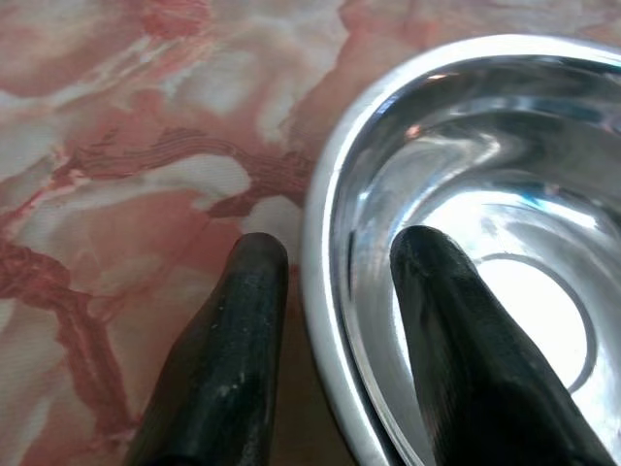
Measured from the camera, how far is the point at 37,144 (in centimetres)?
13.9

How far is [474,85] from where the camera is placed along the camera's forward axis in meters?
0.12

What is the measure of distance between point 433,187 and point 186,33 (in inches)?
5.23

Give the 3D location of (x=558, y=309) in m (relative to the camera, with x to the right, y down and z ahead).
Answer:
(0.085, 0.026, 0.137)

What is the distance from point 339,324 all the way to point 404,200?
77 mm

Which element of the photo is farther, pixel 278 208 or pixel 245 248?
pixel 278 208

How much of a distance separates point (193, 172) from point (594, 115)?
14.1 cm

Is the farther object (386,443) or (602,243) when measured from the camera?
(602,243)

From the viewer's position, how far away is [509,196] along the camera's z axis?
15.0 centimetres

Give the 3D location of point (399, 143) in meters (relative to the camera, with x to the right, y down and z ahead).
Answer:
(0.027, -0.029, 0.125)

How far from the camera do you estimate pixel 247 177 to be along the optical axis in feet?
0.46

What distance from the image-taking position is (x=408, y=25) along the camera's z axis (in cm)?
20.4

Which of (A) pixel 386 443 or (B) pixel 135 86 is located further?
(B) pixel 135 86

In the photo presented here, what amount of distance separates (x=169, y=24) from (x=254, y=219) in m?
0.12

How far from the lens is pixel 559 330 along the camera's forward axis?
134 millimetres

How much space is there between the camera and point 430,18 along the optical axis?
0.690ft

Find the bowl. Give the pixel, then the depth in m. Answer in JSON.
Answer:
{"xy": [484, 195], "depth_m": 0.149}

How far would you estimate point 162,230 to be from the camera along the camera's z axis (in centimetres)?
12.6
